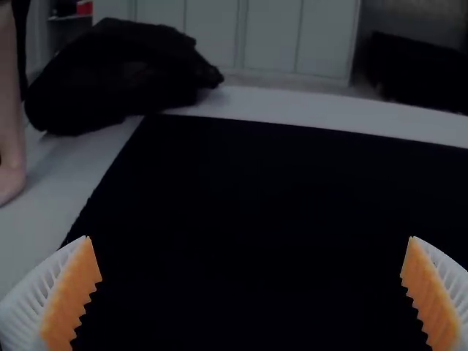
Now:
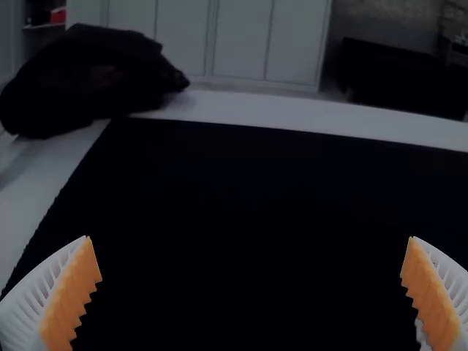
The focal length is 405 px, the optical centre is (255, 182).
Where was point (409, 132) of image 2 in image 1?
[442, 132]
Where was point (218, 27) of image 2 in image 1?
[248, 20]
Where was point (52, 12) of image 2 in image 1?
[78, 3]
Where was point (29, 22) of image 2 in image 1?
[55, 13]
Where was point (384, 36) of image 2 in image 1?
[413, 30]
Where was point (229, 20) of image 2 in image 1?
[259, 12]
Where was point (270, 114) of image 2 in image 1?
[305, 112]
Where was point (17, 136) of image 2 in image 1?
[45, 133]
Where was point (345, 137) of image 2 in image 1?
[381, 137]
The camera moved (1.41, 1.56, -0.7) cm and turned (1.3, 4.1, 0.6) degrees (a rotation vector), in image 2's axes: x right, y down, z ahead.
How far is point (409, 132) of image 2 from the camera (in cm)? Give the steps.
Match in image 1: (442, 132)
Lens distortion: too large to triangulate
Depth ~ 94.0 cm
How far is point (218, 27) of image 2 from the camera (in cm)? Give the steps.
Match in image 1: (248, 20)
Lens distortion: too large to triangulate
Depth ~ 322.9 cm
